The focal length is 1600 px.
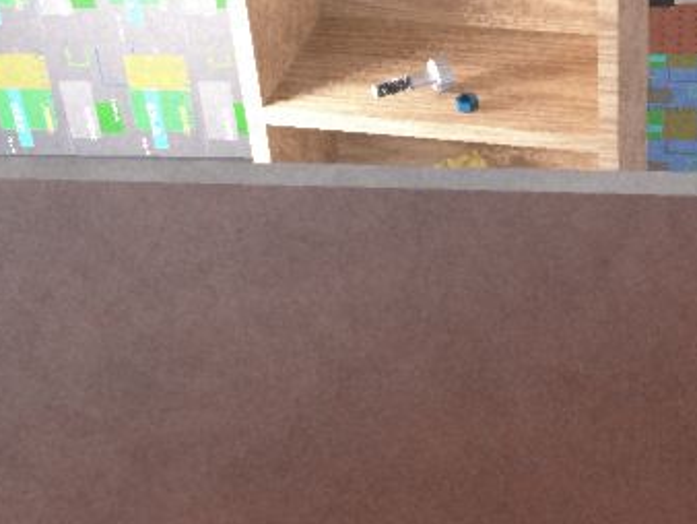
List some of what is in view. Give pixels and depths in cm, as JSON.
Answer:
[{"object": "bolt", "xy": [434, 77], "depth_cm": 126.7}]

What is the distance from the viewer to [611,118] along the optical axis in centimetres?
119.3

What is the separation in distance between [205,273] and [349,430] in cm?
13.2

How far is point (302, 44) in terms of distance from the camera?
136.1cm

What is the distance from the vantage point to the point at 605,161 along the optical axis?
1.219 meters

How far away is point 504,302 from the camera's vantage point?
0.850 meters

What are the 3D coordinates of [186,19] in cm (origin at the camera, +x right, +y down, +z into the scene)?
(-15.0, -22.5, 149.6)

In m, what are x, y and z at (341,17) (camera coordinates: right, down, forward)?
(-0.006, -0.212, 1.393)

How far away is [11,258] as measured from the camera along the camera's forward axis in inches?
35.25

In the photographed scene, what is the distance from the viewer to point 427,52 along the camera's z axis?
4.367 ft

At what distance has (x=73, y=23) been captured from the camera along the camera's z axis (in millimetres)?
1520

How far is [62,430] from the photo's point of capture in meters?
0.974

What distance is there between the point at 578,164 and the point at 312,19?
267 millimetres
